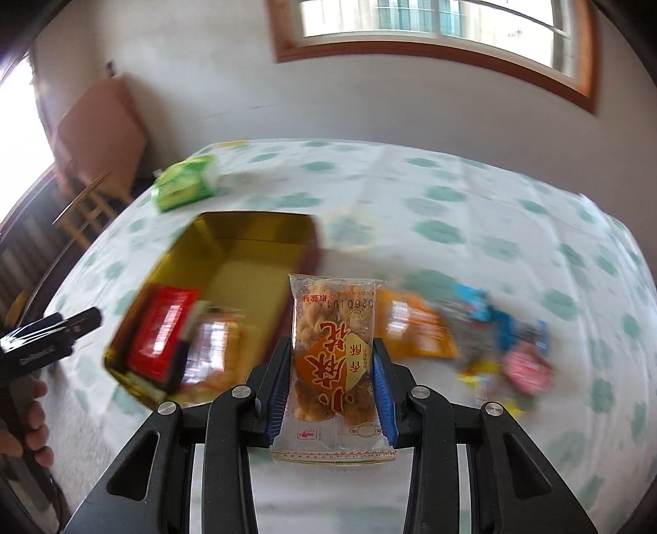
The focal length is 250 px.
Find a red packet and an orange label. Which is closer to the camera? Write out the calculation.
Red packet: at (156, 340), depth ≈ 20.6 cm
Orange label: at (334, 364), depth ≈ 10.5 cm
Comparison: 10.5 < 20.6
Answer: orange label
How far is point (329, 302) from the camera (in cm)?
11.8
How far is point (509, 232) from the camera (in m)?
0.294
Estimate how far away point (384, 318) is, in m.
0.215
